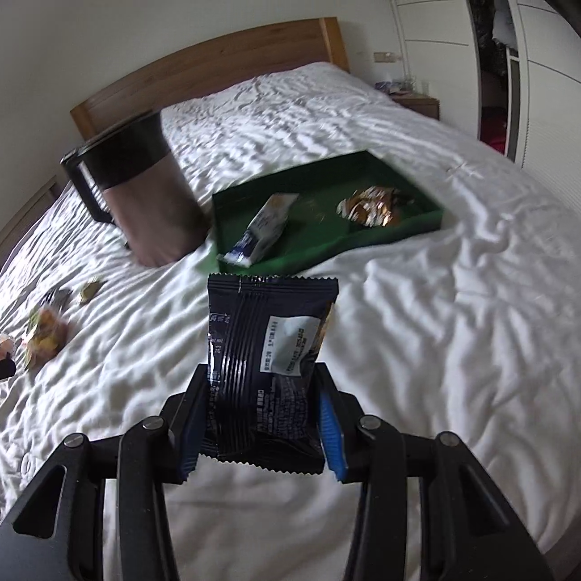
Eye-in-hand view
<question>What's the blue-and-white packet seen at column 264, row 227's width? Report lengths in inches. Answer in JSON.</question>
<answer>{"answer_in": 1.6}</answer>
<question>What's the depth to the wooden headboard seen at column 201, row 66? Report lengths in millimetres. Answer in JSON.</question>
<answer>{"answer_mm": 1208}</answer>
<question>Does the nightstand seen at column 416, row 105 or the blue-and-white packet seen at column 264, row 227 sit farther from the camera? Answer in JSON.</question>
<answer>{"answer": "nightstand"}</answer>
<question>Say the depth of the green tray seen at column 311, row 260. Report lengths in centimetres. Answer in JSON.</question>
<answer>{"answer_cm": 31.0}</answer>
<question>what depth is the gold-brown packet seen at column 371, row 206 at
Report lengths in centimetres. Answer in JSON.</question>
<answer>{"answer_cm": 31.3}</answer>
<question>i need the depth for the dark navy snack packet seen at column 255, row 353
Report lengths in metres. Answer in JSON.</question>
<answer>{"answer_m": 0.104}</answer>
